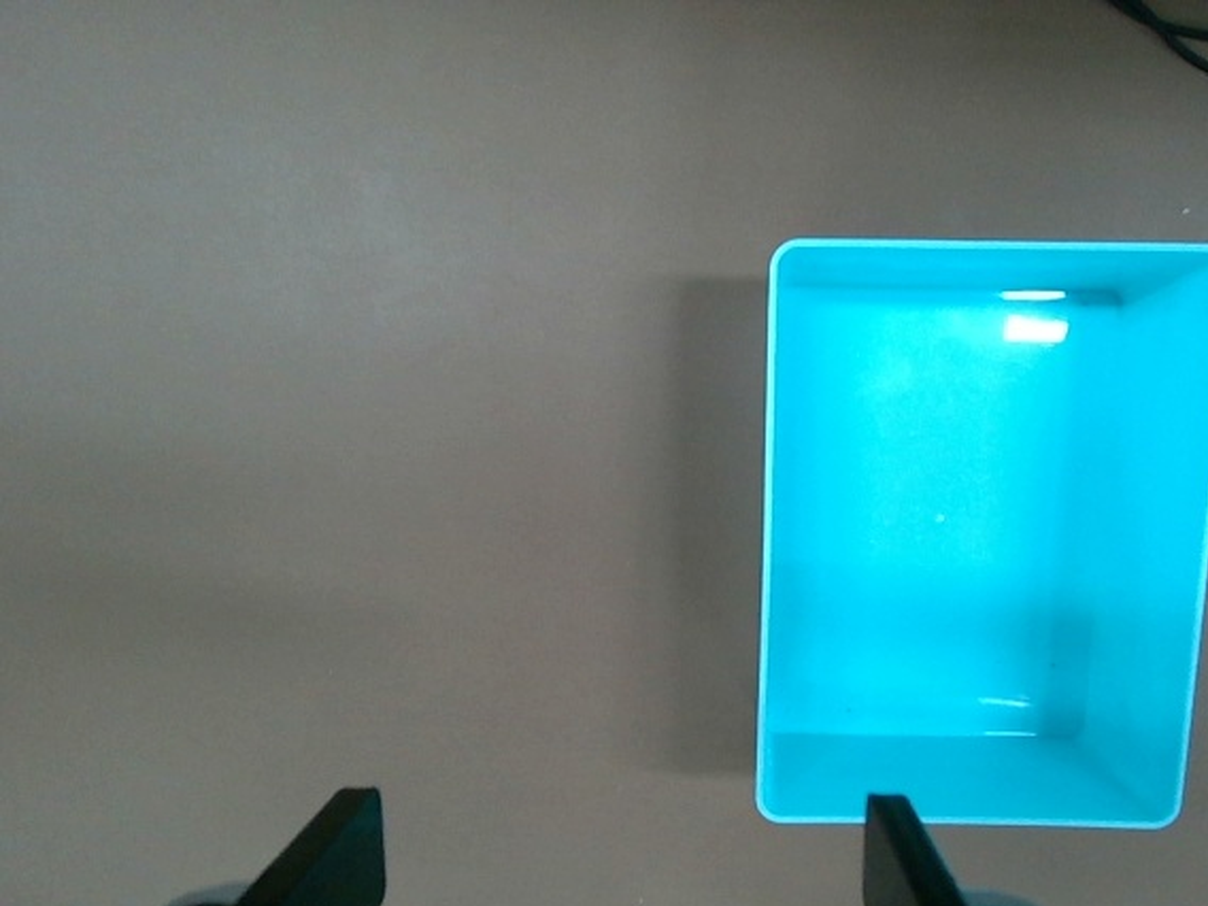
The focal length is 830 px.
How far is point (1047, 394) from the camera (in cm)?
52.6
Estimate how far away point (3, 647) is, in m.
0.57
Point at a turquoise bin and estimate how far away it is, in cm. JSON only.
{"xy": [994, 413], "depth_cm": 52.9}
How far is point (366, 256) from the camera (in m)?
0.53
